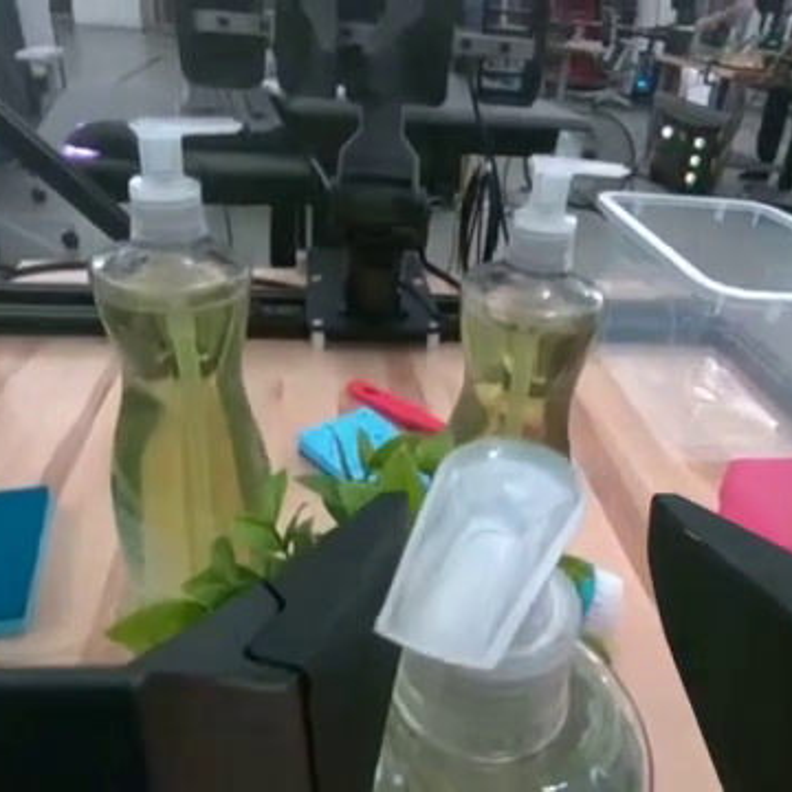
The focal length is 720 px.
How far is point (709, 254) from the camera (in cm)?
71.4
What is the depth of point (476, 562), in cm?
9.3
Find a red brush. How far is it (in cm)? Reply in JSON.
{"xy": [405, 414], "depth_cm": 56.5}
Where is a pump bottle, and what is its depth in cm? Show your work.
Pixel: (533, 306)
Edges: (464, 289), (600, 313)
Apparent span = √((600 - 464)² + (313 - 289)²) = 138 px
True span ≈ 5.9 cm
Distance = focal length · true span / apparent span = 720 · 5.9 / 138 = 30.8 cm
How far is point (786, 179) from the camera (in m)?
4.863
